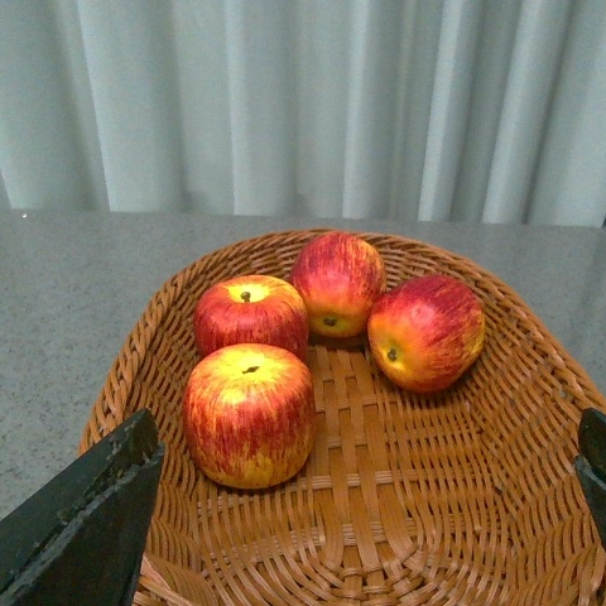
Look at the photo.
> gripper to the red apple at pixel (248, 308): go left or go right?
Left
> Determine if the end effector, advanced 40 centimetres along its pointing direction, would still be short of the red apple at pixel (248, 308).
No
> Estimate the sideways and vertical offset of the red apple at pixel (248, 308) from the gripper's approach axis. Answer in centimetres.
Left by 4.8 centimetres; down by 7.9 centimetres
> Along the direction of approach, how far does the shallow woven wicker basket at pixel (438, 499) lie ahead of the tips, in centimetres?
9.6 centimetres
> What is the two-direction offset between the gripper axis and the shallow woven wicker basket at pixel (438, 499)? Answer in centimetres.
Right by 5.5 centimetres; down by 14.1 centimetres
